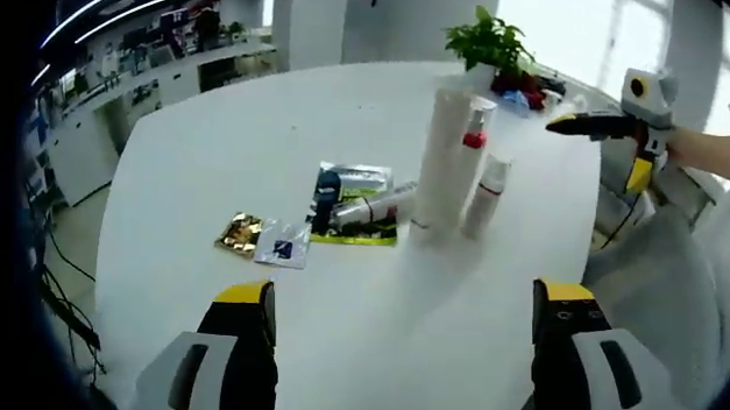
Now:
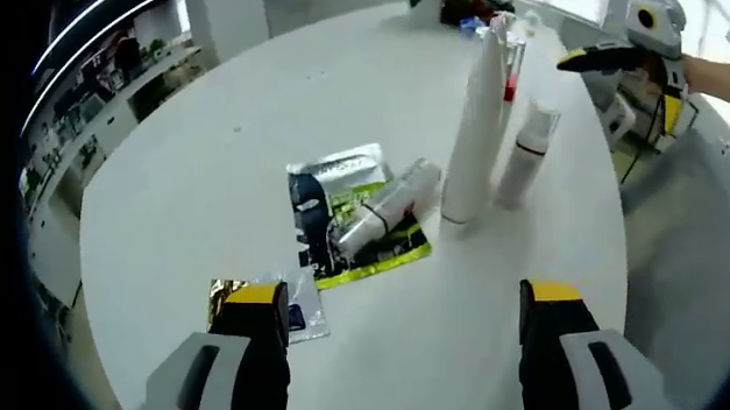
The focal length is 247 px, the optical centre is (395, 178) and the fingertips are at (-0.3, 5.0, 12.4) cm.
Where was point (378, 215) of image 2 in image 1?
[370, 207]
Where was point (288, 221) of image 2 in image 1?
[307, 195]
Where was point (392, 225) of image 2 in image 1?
[377, 218]
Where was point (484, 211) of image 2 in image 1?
[451, 234]
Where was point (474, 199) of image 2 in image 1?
[431, 209]
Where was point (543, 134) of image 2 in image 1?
[498, 178]
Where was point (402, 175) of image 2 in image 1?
[395, 188]
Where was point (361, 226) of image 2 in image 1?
[355, 210]
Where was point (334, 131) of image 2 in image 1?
[366, 150]
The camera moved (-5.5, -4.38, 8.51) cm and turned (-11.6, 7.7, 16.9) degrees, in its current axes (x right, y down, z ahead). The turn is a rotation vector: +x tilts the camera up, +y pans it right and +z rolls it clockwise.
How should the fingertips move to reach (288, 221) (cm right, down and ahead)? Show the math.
Same point in image 1: (307, 195)
Lens distortion: small
With the camera's turn undone = (307, 195) rotated by (11.6, -7.7, -16.9) degrees = (270, 176)
Parallax in y = 176 − 221 = -45 px
Pixels from centre = 176 − 178 = -2 px
Depth = (focal length × move down − pixels from centre × move ahead) / parallax = (247 × (-4.38) − (-2) × 8.51) / (-45) = (-1081.86 − (-17.02)) / (-45) = -1064.84 / (-45) = 23.7 cm
Right of the camera ≈ -11.2 cm
Down from the camera ≈ 4.5 cm
From the fingertips = (right, down, depth) − fingertips = (-11.2, 4.5, 23.7) − (-0.3, 5.0, 12.4) = (-10.9, -0.5, 11.3) cm
Is that point where the fingertips would close? no
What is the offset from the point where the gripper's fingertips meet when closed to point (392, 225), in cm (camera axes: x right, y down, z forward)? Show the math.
Same point in image 1: (377, 218)
Lens distortion: small
With the camera's turn undone = (377, 218) rotated by (11.6, -7.7, -16.9) degrees = (349, 177)
Parallax in y = 177 − 225 = -48 px
Pixels from centre = 177 − 178 = -1 px
Depth = (focal length × move down − pixels from centre × move ahead) / parallax = (247 × (-4.38) − (-1) × 8.51) / (-48) = (-1081.86 − (-8.51)) / (-48) = -1073.35 / (-48) = 22.4 cm
Right of the camera = (x − centre x) × depth / focal length = (392 − 395) × 22.4 / 247 = -0.3 cm
Down from the camera = (y − centre y) × depth / focal length = (225 − 178) × 22.4 / 247 = 4.3 cm
From the fingertips = (right, down, depth) − fingertips = (-0.3, 4.3, 22.4) − (-0.3, 5.0, 12.4) = (0.0, -0.7, 10.0) cm
Is that point where the fingertips would close? no
